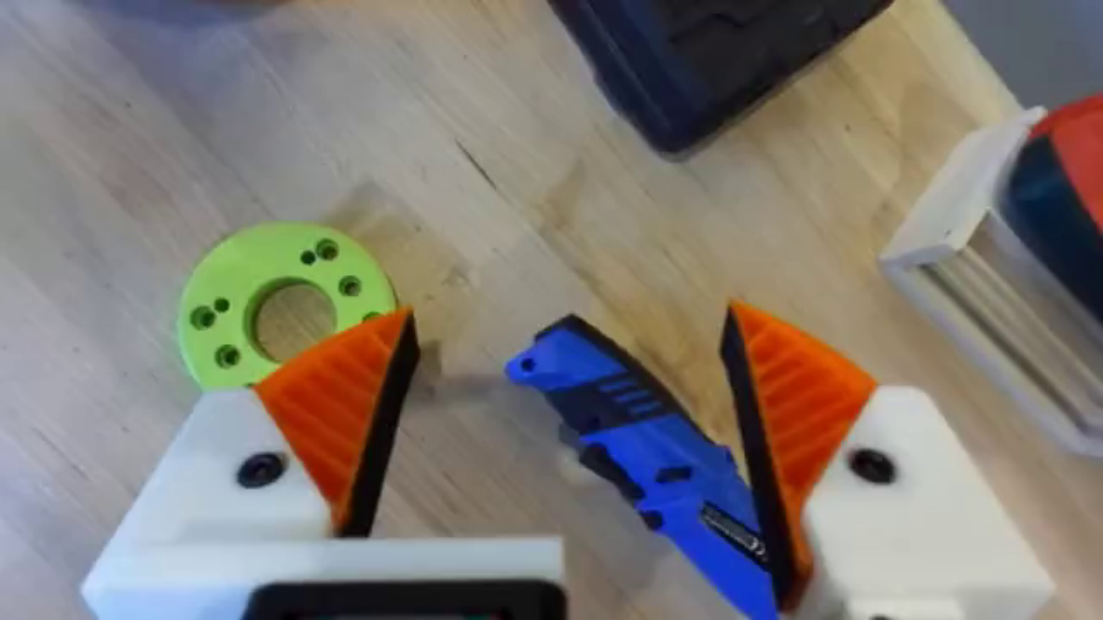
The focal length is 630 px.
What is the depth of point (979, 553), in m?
0.100
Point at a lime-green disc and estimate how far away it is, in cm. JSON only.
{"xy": [281, 255], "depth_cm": 27.5}
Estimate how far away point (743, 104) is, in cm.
30.5
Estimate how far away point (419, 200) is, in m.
0.312
